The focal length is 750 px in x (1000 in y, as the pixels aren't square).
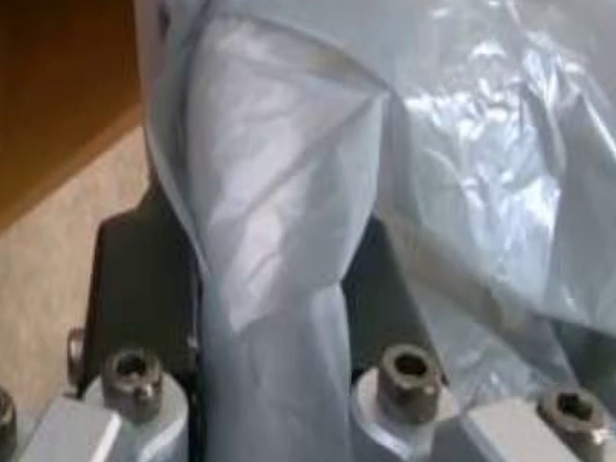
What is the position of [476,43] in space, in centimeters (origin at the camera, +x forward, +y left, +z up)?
(13.6, -2.8, 2.4)

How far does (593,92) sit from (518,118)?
1.6 centimetres

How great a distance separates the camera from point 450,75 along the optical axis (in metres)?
0.132

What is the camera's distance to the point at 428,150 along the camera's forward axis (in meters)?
0.131

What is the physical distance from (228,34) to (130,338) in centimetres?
4.0

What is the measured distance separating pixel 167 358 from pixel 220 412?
1.0 centimetres

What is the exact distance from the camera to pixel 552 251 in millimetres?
149

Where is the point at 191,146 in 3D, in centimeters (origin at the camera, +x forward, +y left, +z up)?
(11.5, 1.8, 1.0)

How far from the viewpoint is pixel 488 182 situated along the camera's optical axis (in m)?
0.139

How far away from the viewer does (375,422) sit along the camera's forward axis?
3.81 inches

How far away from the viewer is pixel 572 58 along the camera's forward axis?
0.146 meters

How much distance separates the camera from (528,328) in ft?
0.498

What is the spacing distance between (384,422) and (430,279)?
0.051 metres

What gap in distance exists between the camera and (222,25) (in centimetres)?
11.8

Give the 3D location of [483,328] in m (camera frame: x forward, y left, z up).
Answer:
(0.150, -0.032, -0.014)

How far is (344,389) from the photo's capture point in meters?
0.103

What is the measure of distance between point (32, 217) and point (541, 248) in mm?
558

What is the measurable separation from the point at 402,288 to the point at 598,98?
0.056m
